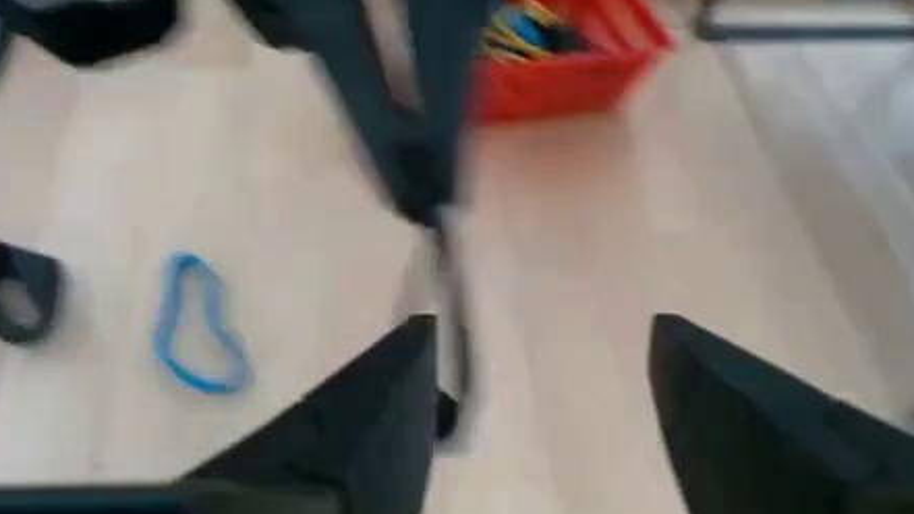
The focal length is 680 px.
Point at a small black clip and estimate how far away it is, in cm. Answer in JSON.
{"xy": [9, 266], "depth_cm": 30.2}
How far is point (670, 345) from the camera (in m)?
0.095
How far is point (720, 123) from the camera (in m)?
0.458
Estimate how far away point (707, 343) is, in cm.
9.2
